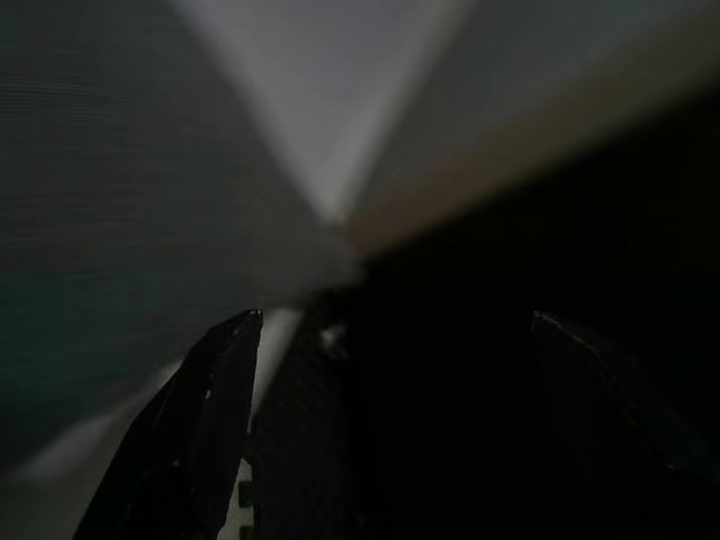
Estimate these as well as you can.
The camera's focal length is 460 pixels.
Depth reading at the spot at pixel [206, 384]?
7.7 centimeters
Depth reading at the spot at pixel [257, 318]?
10.2 centimeters
Depth reading at the spot at pixel [89, 467]?
10.5 centimeters
Depth reading at the spot at pixel [699, 474]?
6.4 centimeters
Depth reading at the spot at pixel [592, 353]?
8.6 centimeters
Depth reading at the spot at pixel [558, 410]?
9.8 centimeters
In the actual world, the spot at pixel [699, 474] is how far from the spot at pixel [206, 384]?
7.6 centimeters
